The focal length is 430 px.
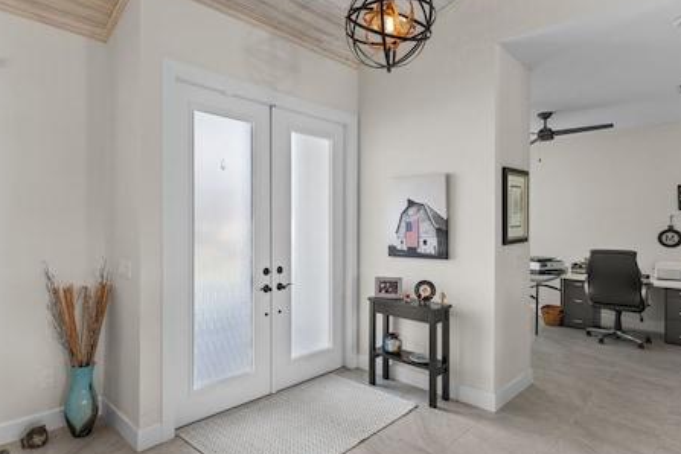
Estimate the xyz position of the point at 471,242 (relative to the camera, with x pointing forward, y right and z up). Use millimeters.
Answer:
(3481, 1009, -120)

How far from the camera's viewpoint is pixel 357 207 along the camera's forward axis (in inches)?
164

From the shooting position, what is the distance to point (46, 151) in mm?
2728

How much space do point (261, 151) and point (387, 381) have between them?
2.27 meters

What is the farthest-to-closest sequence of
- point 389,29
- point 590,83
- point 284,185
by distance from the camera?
point 590,83 → point 284,185 → point 389,29

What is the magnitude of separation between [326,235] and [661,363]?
11.7ft

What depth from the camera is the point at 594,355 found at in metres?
4.78

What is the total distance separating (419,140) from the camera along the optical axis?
12.3 ft

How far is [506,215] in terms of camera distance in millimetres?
3494

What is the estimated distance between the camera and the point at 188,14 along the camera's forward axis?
2768 millimetres

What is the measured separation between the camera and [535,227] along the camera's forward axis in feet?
22.3

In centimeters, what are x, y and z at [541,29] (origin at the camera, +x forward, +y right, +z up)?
(315, 141, 140)

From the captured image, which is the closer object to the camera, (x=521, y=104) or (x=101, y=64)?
(x=101, y=64)

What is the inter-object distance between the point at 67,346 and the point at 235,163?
173cm

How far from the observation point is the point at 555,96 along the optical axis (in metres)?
4.61

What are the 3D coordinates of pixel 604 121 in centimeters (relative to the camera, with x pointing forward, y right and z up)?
(564, 325, 133)

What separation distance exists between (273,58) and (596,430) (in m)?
3.54

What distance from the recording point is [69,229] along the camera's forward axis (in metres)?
2.85

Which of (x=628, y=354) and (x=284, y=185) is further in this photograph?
(x=628, y=354)

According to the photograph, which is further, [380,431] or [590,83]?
[590,83]

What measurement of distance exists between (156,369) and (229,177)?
4.61 feet

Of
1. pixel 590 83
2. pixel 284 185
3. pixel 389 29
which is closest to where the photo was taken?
pixel 389 29

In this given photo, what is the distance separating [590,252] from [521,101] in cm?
293
